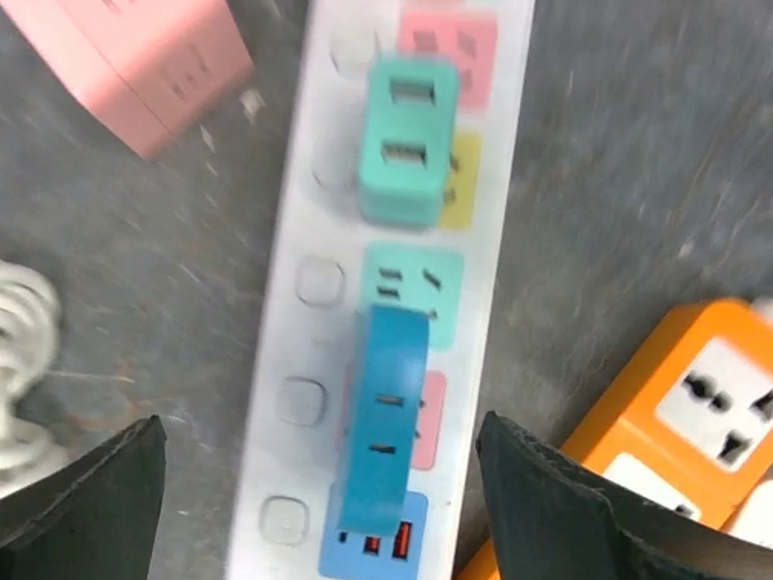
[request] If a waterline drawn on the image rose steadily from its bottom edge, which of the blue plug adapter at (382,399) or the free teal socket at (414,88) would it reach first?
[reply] The blue plug adapter
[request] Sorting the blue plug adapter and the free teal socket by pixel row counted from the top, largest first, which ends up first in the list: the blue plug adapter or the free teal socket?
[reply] The blue plug adapter
